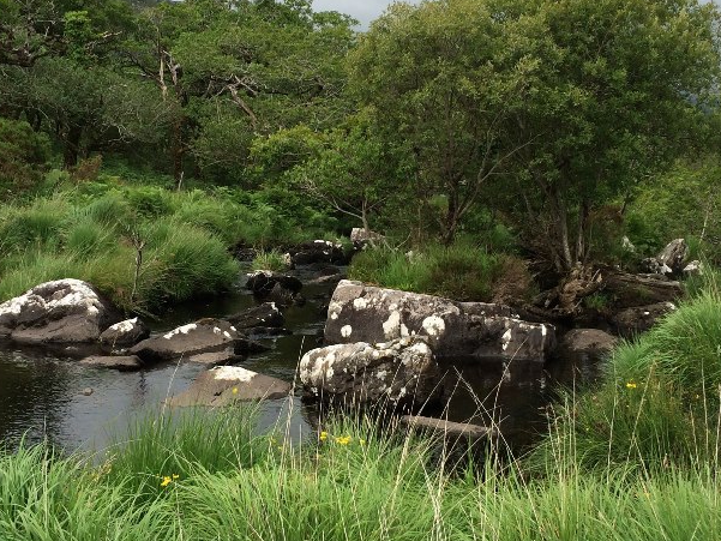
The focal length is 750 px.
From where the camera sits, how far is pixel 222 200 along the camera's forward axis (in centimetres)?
2668

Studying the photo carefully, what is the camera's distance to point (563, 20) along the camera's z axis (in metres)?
15.9

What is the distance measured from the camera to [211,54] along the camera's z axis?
33881mm

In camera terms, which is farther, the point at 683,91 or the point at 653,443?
the point at 683,91

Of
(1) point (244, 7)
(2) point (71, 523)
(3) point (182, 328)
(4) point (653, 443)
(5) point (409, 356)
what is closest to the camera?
(2) point (71, 523)

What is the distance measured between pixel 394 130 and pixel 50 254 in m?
7.92

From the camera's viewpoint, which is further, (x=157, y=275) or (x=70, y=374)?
(x=157, y=275)

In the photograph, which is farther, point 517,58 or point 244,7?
point 244,7

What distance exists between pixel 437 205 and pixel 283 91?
17332mm

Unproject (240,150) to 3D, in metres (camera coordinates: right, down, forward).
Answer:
(-5.11, -5.11, 31.66)

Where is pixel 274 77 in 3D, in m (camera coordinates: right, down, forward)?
(-3.84, -8.57, 32.98)

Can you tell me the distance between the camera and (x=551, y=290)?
17538 millimetres

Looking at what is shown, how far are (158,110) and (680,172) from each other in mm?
22246

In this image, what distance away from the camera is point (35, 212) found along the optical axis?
17452 mm

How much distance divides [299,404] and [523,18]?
379 inches

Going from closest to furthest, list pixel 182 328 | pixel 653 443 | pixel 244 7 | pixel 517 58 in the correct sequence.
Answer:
pixel 653 443
pixel 182 328
pixel 517 58
pixel 244 7

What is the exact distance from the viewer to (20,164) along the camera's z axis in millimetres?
22235

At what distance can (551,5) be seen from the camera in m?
15.7

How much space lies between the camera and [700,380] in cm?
699

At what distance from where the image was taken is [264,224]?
2570cm

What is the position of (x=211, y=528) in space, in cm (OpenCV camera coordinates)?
(-79, 137, 397)

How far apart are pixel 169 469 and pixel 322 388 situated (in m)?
5.37

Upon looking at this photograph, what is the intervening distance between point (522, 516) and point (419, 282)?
1164 centimetres
